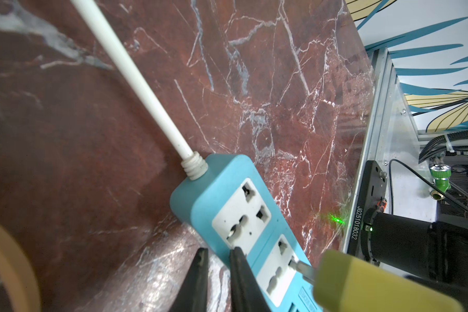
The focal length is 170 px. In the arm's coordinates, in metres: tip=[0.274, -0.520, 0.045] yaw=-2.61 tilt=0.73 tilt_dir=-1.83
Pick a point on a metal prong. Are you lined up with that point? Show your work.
Metal prong: pixel (299, 267)
Where the gripper would land if lowered straight down: (217, 254)
Gap right in the image ~ 0.060 m
Gap up in the image ~ -0.021 m
Image right, in the arm's axes = (cos(yaw), sin(yaw)) = (cos(-2.61), sin(-2.61)) = (-0.862, -0.507)
Image up, in the arm's axes = (-sin(yaw), cos(yaw)) = (0.507, -0.862)
Move = gap right * image right + gap up * image up = 0.060 * (-0.862, -0.507) + (-0.021) * (0.507, -0.862) = (-0.062, -0.012) m
New position = tip + move = (0.274, -0.520) + (-0.062, -0.012) = (0.212, -0.532) m
Distance to move = sqrt((-0.062)**2 + (-0.012)**2) = 0.063 m
Lined up (within 0.02 m)? 0.063 >= 0.02, so no
